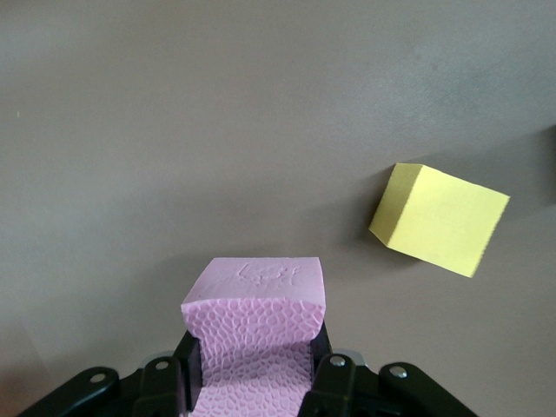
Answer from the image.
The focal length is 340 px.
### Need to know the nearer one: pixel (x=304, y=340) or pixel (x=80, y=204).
pixel (x=304, y=340)

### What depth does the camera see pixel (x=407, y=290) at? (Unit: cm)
29.3

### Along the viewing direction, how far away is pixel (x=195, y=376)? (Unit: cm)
12.8

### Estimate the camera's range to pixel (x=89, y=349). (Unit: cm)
31.2

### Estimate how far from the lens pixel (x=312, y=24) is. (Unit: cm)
26.3

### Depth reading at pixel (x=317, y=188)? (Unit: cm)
28.2

